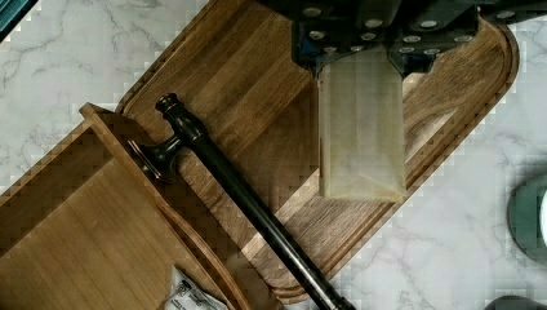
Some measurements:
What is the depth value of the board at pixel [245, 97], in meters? About 0.456 meters.
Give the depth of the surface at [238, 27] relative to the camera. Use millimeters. That's 465 millimeters.
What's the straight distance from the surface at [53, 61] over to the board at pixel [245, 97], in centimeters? Approximately 25.7 centimeters.
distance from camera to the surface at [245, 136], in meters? It's 0.452 meters away.
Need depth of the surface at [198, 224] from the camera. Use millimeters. Close to 390 millimeters.
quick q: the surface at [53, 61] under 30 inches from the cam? yes
